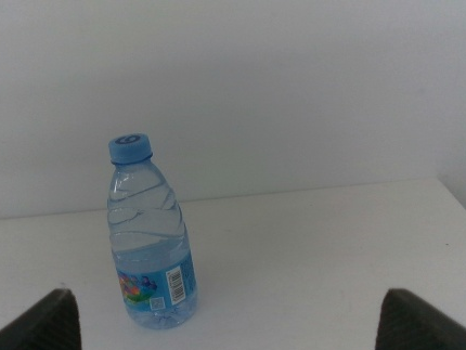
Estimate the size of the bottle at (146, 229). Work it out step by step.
Real span ≈ 16.6 cm
Endpoints: (130, 134), (164, 327)
Apparent span = √((164 - 130)² + (327 - 134)²) = 196 px
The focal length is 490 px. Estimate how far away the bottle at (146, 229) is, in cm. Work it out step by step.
Distance = focal length · real span / apparent span = 490 · 16.6 / 196 = 41.5 cm
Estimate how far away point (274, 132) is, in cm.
61.4
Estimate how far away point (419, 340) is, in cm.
9.6
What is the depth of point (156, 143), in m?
0.636
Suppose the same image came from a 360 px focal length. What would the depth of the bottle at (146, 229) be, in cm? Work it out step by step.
Distance = focal length · real span / apparent span = 360 · 16.6 / 196 = 30.5 cm
